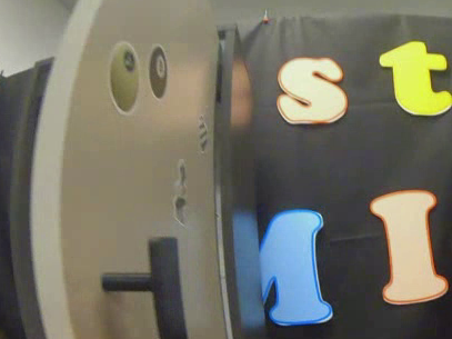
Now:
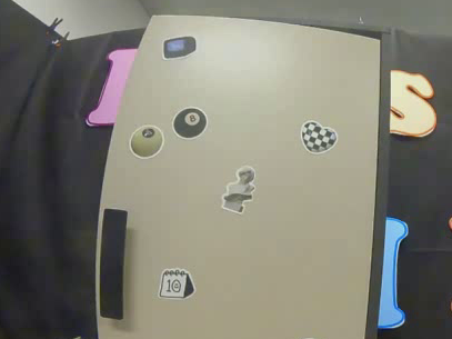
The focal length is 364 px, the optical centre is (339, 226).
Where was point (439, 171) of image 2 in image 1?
[354, 154]
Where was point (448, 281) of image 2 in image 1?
[376, 269]
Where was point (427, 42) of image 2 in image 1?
[335, 24]
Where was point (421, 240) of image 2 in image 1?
[341, 229]
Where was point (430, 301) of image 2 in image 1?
[359, 291]
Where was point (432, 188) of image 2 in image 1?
[348, 173]
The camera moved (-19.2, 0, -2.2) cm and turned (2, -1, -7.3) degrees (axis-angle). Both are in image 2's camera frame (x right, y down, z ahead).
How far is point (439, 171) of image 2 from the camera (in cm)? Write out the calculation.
Match in image 1: (354, 154)
Lens distortion: too large to triangulate
Depth by eye ≈ 95.7 cm
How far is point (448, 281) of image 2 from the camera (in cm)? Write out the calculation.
Match in image 1: (376, 269)
Lens distortion: too large to triangulate
Depth by eye ≈ 91.2 cm
